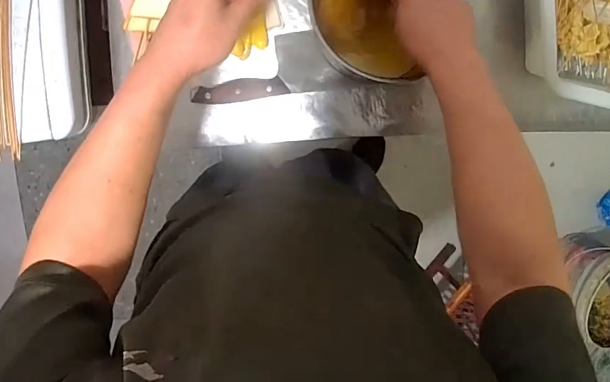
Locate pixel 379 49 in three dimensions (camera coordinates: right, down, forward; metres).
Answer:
(0.102, -0.187, 0.567)

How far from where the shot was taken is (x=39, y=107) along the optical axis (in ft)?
1.822

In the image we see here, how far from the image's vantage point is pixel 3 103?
1.810 feet

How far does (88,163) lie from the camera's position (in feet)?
1.094

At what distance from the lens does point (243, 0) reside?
0.379 meters

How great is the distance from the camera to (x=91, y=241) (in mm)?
322

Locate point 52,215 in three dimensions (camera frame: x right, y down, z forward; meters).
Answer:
(-0.201, 0.020, 0.316)

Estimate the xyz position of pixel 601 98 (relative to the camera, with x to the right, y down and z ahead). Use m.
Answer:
(0.390, -0.119, 0.477)

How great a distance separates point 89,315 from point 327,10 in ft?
1.533

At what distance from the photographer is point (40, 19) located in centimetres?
52.6

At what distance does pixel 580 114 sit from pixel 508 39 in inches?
6.40

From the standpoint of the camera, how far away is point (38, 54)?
1.761ft

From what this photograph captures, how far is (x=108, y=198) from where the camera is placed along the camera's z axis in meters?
0.335

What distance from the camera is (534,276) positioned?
1.078 feet
